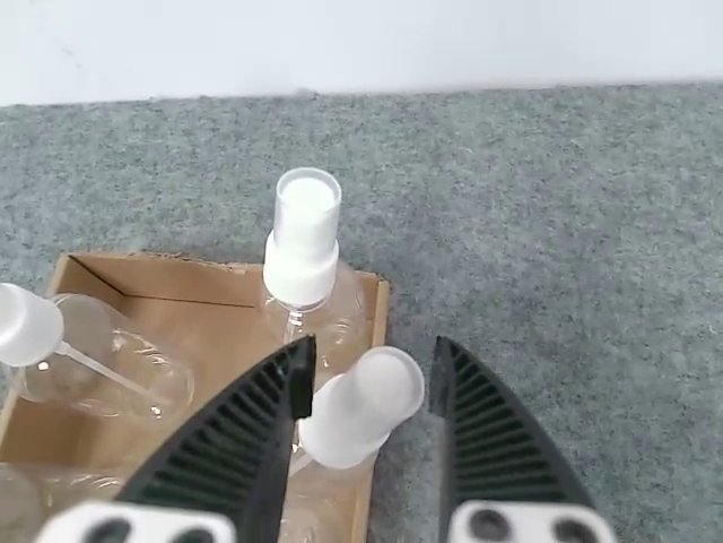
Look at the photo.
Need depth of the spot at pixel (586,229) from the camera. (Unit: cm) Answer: 30.2 cm
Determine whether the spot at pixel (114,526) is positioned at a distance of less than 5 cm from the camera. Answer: no
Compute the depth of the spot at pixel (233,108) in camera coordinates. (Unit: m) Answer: 0.358 m
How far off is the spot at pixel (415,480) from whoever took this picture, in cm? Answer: 24.8 cm
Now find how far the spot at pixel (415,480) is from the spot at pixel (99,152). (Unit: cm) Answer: 29.9 cm
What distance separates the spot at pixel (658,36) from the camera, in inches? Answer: 12.7 in
